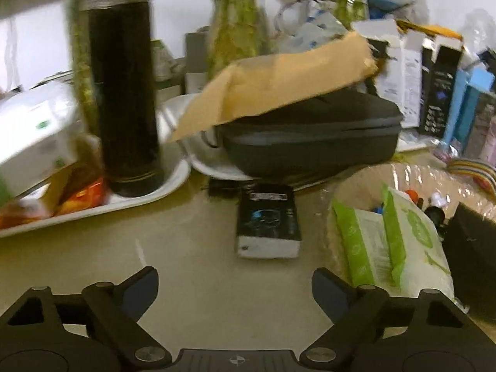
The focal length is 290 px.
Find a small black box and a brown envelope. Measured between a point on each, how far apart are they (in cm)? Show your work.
Small black box: at (267, 221), depth ≈ 21.4 cm
Brown envelope: at (279, 83), depth ≈ 23.3 cm
Offset across the image ≈ 11.6 cm
Depth offset = 23.3 - 21.4 = 1.9 cm
Straight-line distance = √(offset across the image² + depth offset²) = √(11.6² + 1.9²) = 11.8 cm
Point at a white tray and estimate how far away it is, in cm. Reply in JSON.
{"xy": [147, 200], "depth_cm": 24.8}
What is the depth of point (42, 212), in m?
0.225
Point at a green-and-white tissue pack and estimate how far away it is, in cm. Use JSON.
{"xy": [7, 161], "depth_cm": 18.8}
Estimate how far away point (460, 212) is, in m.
0.173
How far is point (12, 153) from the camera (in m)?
0.188
